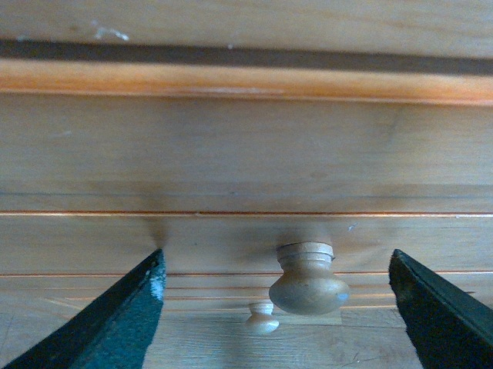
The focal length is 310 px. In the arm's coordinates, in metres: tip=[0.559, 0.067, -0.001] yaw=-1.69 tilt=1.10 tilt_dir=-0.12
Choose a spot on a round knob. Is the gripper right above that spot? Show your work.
Round knob: pixel (306, 290)
Where the gripper would land: (271, 256)
Error right in the image ≈ 0.010 m
Error up in the image ≈ -0.012 m
Image right, in the arm's axes = (cos(yaw), sin(yaw)) = (cos(-1.69), sin(-1.69)) = (-0.119, -0.993)
Image up, in the arm's axes = (-sin(yaw), cos(yaw)) = (0.993, -0.119)
Move = error right × image right + error up × image up = 0.010 × (-0.119, -0.993) + (-0.012) × (0.993, -0.119) = (-0.013, -0.009) m
New position = tip + move = (0.559, 0.067) + (-0.013, -0.009) = (0.546, 0.058) m
Distance to move = √((-0.013)² + (-0.009)²) = 0.016 m
Lined up (within 0.02 m)? 0.016 < 0.02, so yes
